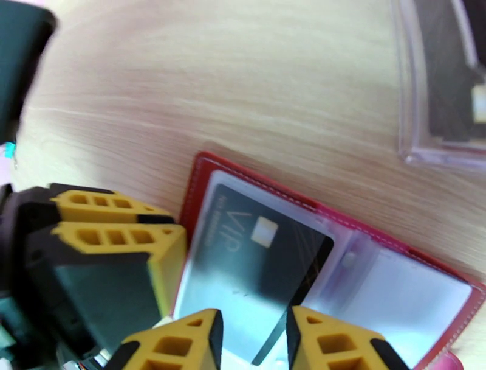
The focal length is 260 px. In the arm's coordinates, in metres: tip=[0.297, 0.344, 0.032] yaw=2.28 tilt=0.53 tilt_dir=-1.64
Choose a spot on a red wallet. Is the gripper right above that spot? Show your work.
Red wallet: at (270, 248)
Spot straight below the gripper: (270, 299)
Error right in the image ~ 0.000 m
Error up in the image ~ 0.023 m
Image right, in the arm's axes = (cos(yaw), sin(yaw)) = (cos(2.28), sin(2.28)) = (-0.651, 0.759)
Image up, in the arm's axes = (-sin(yaw), cos(yaw)) = (-0.759, -0.651)
Move = error right * image right + error up * image up = 0.000 * (-0.651, 0.759) + 0.023 * (-0.759, -0.651) = (-0.017, -0.015) m
Target = tip + move = (0.297, 0.344) + (-0.017, -0.015) = (0.280, 0.329) m
Length of the move = sqrt((-0.017)**2 + (-0.015)**2) = 0.023 m
Lined up (within 0.02 m)? 0.023 >= 0.02, so no
